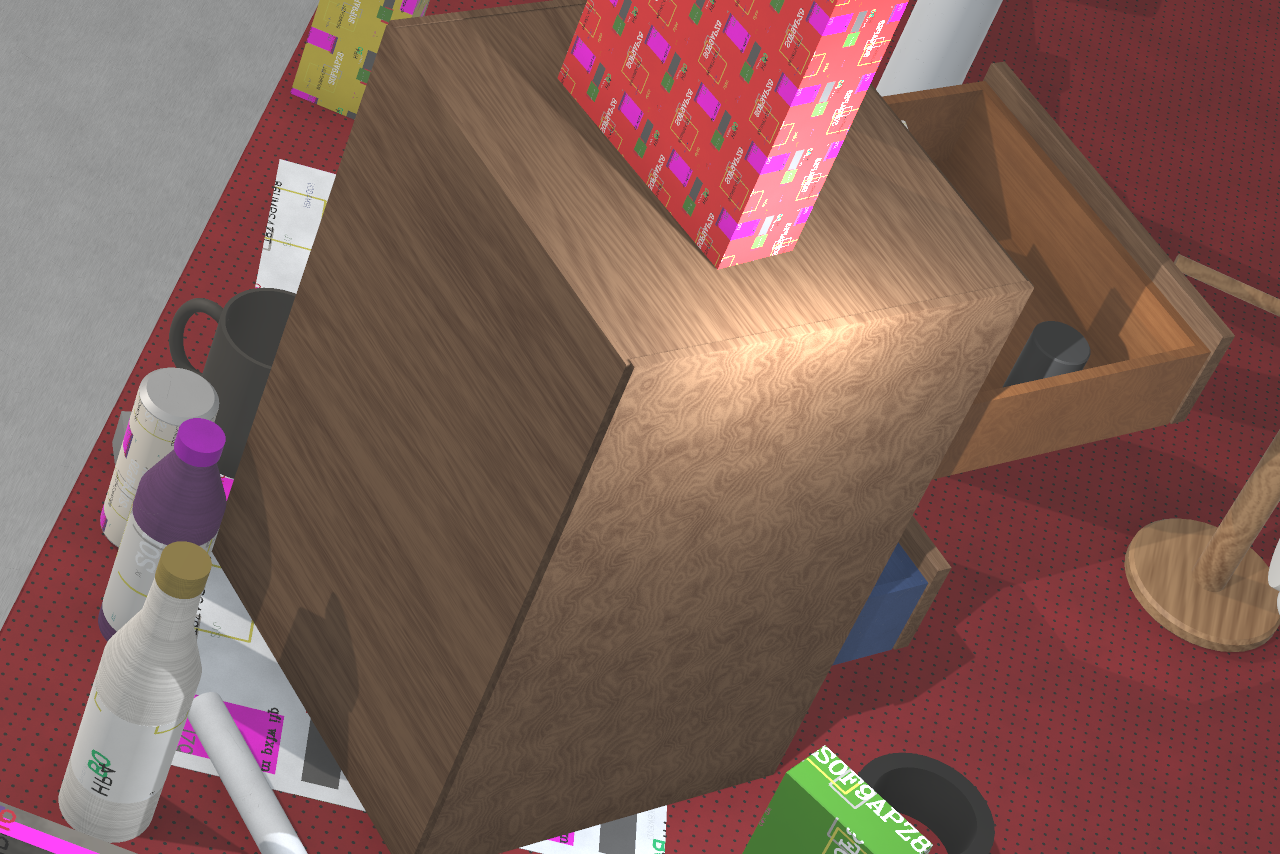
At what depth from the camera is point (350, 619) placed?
85.21 inches

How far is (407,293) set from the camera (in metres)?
2.036

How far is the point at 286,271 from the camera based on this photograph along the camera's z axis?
99.58 inches

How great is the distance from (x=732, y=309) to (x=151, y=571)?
1.536 feet

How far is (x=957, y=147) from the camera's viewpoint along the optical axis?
2.385 metres

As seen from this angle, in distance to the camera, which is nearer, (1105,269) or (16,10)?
(1105,269)

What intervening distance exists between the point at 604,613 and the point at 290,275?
23.09 inches

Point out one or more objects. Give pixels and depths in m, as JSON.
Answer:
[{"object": "bottle", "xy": [138, 705], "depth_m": 2.022}]

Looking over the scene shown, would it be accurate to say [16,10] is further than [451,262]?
Yes

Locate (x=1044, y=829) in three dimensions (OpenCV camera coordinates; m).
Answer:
(0.282, 0.280, 2.370)

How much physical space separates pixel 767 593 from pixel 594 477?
0.246 meters

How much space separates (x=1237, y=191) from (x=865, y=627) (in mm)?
888

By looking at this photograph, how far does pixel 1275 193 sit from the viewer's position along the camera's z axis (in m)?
3.006

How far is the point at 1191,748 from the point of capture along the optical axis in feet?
8.117

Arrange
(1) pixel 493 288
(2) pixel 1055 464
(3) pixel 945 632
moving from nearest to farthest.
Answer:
1. (1) pixel 493 288
2. (3) pixel 945 632
3. (2) pixel 1055 464

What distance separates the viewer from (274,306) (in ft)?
7.731

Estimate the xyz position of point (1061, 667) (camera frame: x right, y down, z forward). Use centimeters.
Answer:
(30.8, 17.6, 249.1)

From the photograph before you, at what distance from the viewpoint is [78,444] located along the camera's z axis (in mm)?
3364
